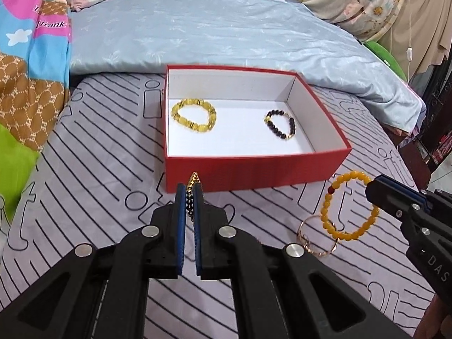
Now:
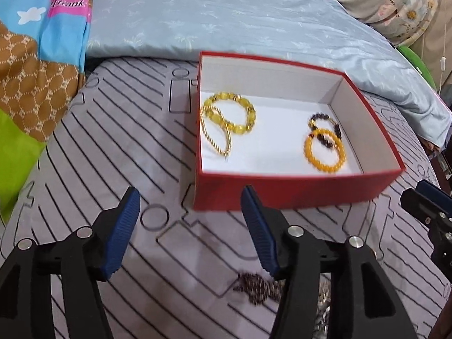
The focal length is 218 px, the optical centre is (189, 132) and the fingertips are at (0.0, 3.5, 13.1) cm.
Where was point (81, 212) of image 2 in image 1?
[76, 201]
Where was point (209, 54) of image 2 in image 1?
[174, 68]
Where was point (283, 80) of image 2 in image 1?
[241, 84]
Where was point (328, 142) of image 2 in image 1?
[281, 133]
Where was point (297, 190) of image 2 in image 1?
[254, 170]
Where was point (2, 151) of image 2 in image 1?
[3, 158]
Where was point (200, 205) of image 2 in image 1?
[170, 187]
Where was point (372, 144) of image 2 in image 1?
[322, 131]
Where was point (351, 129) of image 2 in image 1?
[304, 121]
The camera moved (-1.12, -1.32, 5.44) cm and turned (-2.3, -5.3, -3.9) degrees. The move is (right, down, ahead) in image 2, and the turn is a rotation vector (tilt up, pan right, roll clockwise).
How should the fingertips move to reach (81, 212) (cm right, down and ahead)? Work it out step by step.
Match in image 1: (76, 201)
Lens distortion: large, but it has little effect on this depth
Corrected for the turn = (76, 201) rotated by (2.3, 5.3, 3.9) degrees = (98, 182)
Disparity in y = 182 − 212 = -30 px
Pixels from centre = 182 − 132 = 50 px
Depth = (focal length × move down − pixels from centre × move ahead) / disparity = (218 × (-1.32) − 50 × 5.44) / (-30) = (-287.76 − 272) / (-30) = -559.76 / (-30) = 18.7 cm
Right of the camera ≈ -10.7 cm
Down from the camera ≈ 8.0 cm
From the fingertips = (right, down, depth) − fingertips = (-10.7, 8.0, 18.7) − (0.0, 3.5, 13.1) = (-10.7, 4.5, 5.6) cm
Would the fingertips close on that exact spot? no
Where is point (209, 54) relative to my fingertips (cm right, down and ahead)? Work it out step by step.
Match in image 1: (174, 68)
Lens distortion: too large to triangulate
Depth by eye ≈ 26.8 cm
Right of the camera ≈ 2.6 cm
Down from the camera ≈ -10.0 cm
From the fingertips = (right, down, depth) − fingertips = (2.6, -10.0, 26.8) − (0.0, 3.5, 13.1) = (2.6, -13.5, 13.7) cm
Would the fingertips close on that exact spot? no
